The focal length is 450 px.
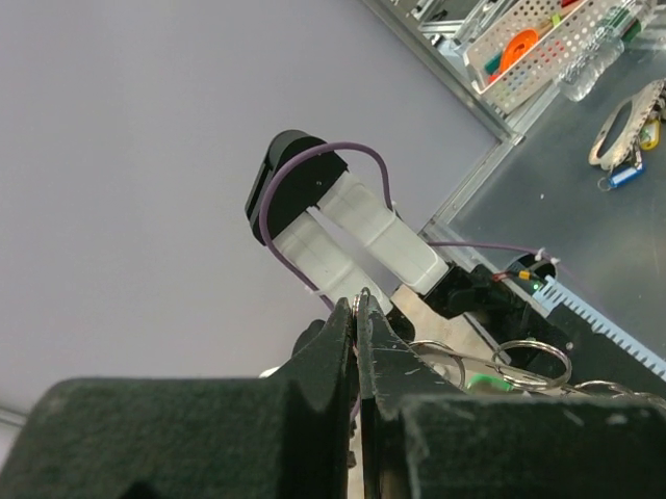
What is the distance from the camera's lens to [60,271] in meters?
0.815

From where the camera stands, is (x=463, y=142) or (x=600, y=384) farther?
(x=463, y=142)

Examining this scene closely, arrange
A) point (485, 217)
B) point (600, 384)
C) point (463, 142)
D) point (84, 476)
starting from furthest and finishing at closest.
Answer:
point (463, 142) → point (485, 217) → point (600, 384) → point (84, 476)

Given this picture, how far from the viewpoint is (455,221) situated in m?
0.855

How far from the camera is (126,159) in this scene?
760 mm

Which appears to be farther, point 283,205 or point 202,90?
point 202,90

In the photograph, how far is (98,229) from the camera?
0.798m

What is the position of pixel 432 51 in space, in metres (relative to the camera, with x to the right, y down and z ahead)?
(0.170, -0.338, 0.755)

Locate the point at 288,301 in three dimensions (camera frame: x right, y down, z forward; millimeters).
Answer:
(-89, 108, 930)

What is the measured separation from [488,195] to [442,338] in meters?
0.284

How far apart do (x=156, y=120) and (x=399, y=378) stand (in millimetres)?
764

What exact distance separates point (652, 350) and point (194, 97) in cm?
72.8

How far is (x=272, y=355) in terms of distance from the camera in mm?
974

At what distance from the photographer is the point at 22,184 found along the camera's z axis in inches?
29.39

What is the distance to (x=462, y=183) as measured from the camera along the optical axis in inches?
35.06

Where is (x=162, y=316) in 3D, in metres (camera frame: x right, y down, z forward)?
(-0.328, 0.130, 0.888)

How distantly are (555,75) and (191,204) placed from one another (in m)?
0.726

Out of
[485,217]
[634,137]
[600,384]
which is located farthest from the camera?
[485,217]

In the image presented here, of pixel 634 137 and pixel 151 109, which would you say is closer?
pixel 634 137

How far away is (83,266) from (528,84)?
2.963ft

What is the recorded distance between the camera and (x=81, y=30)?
67.6 cm

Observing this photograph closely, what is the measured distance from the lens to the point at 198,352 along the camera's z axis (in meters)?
0.936

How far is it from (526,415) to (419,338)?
0.755 meters
